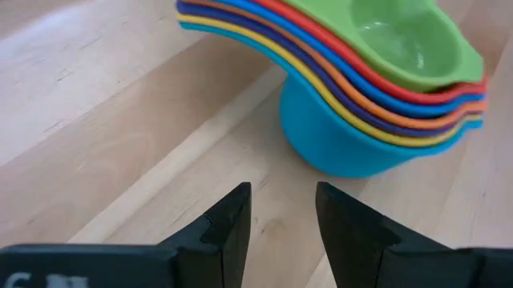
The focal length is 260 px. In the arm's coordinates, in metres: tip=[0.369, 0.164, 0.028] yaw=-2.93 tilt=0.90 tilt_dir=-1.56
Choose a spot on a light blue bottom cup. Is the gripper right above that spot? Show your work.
Light blue bottom cup: pixel (337, 144)
Going straight down, the gripper lands at: (264, 211)
Offset right in the image ≈ 0.023 m
Offset up in the image ≈ 0.020 m
Image right, in the arm's axes = (cos(yaw), sin(yaw)) = (cos(-2.93), sin(-2.93)) = (-0.978, -0.210)
Image up, in the arm's axes = (-sin(yaw), cos(yaw)) = (0.210, -0.978)
Move = offset right * image right + offset up * image up = 0.023 * (-0.978, -0.210) + 0.020 * (0.210, -0.978) = (-0.018, -0.024) m
New position = tip + move = (0.369, 0.164) + (-0.018, -0.024) = (0.351, 0.140) m
Length of the move = sqrt((-0.018)^2 + (-0.024)^2) = 0.030 m
Lined up (within 0.02 m)? 0.030 >= 0.02, so no
